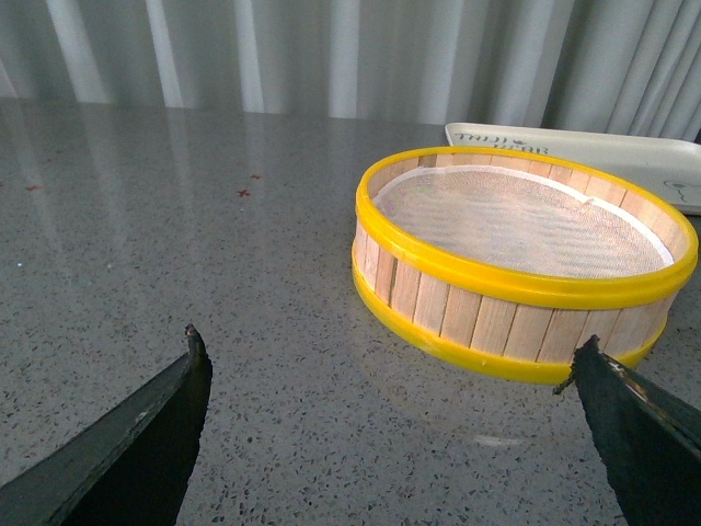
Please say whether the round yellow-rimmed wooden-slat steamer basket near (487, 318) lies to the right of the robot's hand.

yes

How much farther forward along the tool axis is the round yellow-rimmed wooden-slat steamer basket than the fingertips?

around 10.7 cm

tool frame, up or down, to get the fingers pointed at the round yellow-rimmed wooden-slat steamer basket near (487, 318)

down

